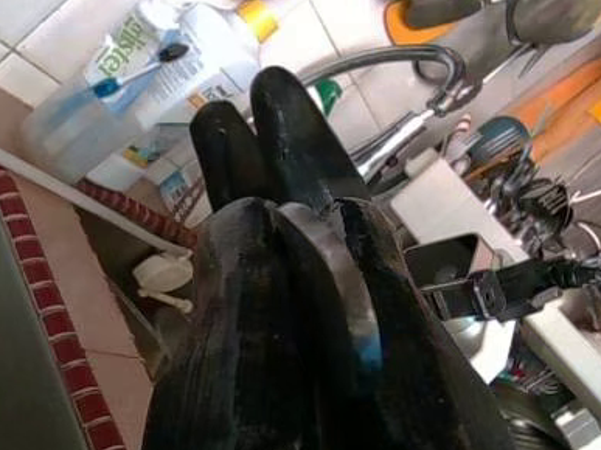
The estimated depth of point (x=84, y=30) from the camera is 51.1 cm.
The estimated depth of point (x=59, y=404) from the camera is 35.0 cm.
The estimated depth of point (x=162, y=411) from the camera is 6.1 cm.
